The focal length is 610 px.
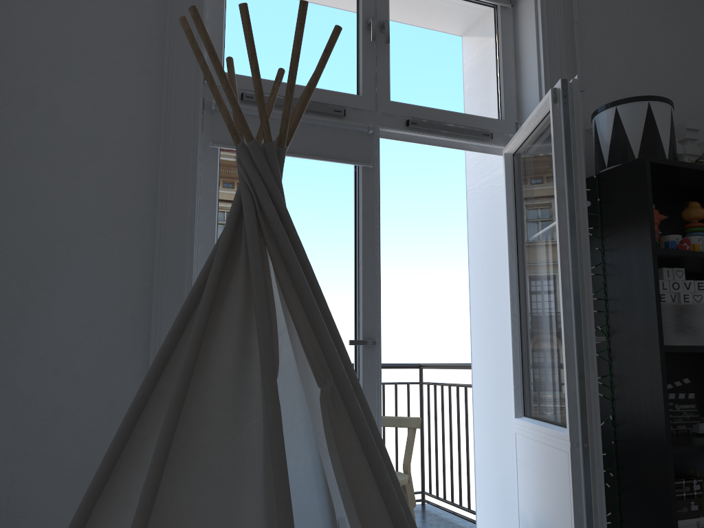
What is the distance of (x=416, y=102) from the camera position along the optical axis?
2.30 m

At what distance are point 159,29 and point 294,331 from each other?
1160mm

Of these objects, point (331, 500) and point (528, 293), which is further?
point (528, 293)

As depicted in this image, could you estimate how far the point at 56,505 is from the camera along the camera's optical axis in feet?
5.12

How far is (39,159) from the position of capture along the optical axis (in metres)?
1.66

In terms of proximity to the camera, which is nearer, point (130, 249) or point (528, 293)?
point (130, 249)

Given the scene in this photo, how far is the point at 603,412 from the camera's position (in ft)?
6.74

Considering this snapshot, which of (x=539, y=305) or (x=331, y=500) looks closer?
(x=331, y=500)

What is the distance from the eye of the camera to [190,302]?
3.72 feet

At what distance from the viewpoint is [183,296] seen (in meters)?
1.71

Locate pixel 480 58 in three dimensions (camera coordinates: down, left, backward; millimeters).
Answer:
(-844, -516, -2440)

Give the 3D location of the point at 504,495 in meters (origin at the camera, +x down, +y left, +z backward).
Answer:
(0.89, -0.60, -2.39)

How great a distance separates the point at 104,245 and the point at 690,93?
8.12 ft

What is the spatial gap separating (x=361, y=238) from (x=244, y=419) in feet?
3.83

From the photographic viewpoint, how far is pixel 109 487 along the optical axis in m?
1.04

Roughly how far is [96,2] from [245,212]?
3.56ft

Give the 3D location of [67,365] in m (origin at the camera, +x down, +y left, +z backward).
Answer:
(0.26, 0.75, -1.62)

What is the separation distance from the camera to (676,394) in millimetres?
2200

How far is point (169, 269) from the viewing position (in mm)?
1712

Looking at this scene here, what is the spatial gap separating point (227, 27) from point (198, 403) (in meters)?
1.49

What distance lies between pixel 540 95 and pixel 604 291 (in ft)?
2.61

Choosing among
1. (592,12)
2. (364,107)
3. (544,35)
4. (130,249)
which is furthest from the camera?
(592,12)

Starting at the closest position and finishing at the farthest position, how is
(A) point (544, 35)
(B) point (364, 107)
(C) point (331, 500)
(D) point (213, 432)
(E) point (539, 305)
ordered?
(D) point (213, 432), (C) point (331, 500), (E) point (539, 305), (B) point (364, 107), (A) point (544, 35)
